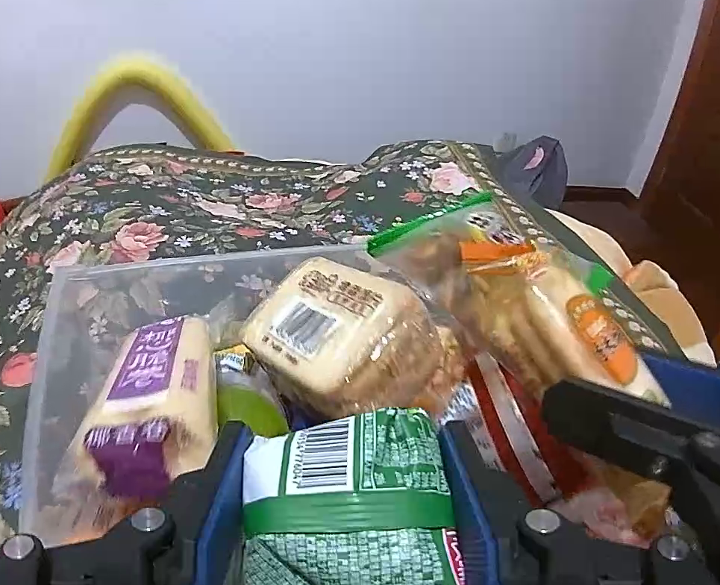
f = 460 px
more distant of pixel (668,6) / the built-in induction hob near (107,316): Not visible
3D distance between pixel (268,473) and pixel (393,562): 0.03 m
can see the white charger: No
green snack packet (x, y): (348,476)
